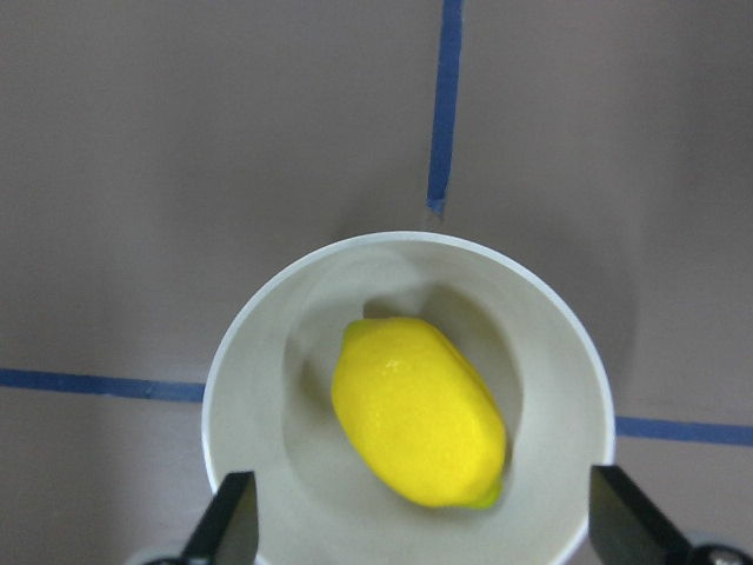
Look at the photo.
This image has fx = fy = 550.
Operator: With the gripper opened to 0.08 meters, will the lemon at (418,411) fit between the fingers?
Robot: yes
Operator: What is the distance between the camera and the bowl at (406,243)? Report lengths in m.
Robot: Its depth is about 0.194 meters.
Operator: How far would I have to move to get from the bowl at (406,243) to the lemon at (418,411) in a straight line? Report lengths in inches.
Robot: Around 2.6 inches, point to point.
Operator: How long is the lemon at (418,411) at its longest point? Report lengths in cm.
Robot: 9.6 centimeters, roughly.
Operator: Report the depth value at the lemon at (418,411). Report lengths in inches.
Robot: About 8.3 inches from the camera.
